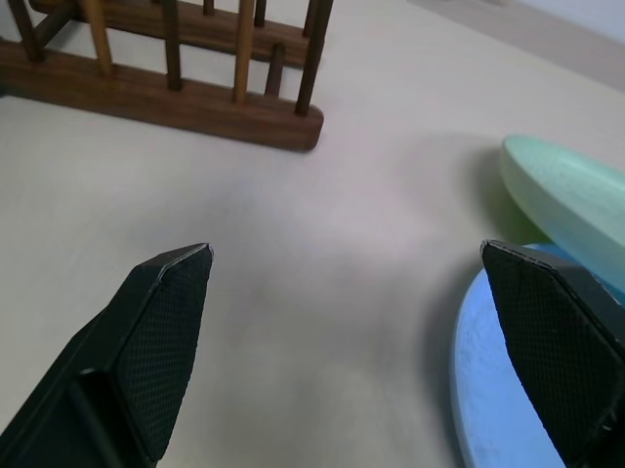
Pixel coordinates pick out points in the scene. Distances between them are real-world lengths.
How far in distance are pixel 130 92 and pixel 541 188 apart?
0.23m

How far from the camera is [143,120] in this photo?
229 millimetres

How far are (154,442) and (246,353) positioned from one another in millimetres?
92

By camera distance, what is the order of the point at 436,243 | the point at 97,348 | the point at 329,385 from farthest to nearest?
1. the point at 436,243
2. the point at 329,385
3. the point at 97,348

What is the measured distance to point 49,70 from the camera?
21.3 centimetres

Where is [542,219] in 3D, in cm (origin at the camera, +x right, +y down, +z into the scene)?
(12.5, -0.7, 20.3)

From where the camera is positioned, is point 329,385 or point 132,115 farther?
point 132,115

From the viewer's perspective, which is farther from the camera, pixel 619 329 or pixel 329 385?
pixel 329 385

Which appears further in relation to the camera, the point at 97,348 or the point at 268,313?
the point at 268,313

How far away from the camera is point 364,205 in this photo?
0.23 metres

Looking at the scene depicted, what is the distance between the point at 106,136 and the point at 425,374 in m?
0.21

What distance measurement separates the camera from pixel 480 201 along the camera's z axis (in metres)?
0.26

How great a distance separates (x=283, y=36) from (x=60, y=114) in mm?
163

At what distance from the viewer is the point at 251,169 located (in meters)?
0.23

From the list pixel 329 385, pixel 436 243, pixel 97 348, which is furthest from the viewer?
pixel 436 243

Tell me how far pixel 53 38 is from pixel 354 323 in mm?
259

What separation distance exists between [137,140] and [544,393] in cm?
22.2

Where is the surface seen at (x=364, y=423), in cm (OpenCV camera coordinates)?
(2.3, 7.6, 15.2)

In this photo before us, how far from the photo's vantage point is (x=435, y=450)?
0.15 meters

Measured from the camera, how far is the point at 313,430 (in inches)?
5.78

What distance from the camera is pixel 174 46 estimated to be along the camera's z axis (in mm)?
208

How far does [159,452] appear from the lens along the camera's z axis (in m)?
0.07

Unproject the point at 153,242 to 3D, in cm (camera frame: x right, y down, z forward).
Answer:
(-7.2, 0.4, 18.1)
